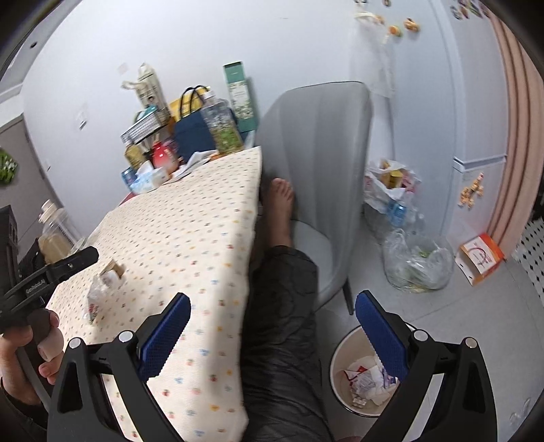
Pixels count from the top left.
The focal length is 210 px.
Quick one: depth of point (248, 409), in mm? 201 millimeters
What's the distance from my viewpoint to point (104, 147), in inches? 37.2 inches
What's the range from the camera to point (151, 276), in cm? 28.0 centimeters
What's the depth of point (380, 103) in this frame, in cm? 83.9 centimeters
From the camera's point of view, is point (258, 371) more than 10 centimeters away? Yes
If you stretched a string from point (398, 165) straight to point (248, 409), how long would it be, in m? 1.202 meters
